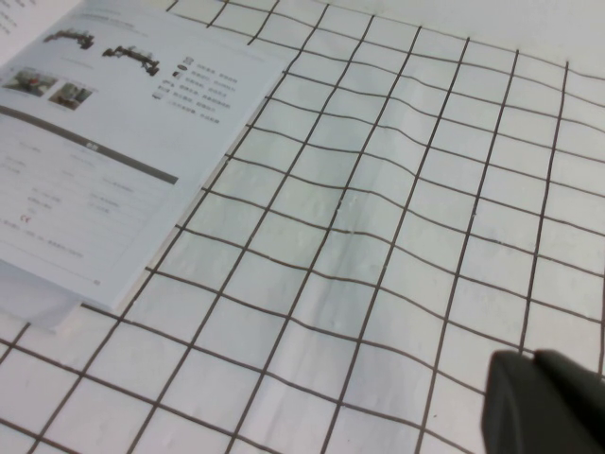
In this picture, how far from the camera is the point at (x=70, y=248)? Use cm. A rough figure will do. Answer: About 37cm
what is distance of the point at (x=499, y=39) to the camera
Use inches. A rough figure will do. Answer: About 22in
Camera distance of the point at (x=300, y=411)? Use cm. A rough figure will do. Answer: About 32cm
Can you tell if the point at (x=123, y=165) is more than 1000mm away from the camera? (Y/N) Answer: N
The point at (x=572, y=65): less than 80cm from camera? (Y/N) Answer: Y
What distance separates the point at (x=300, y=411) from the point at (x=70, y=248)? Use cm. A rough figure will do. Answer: About 18cm
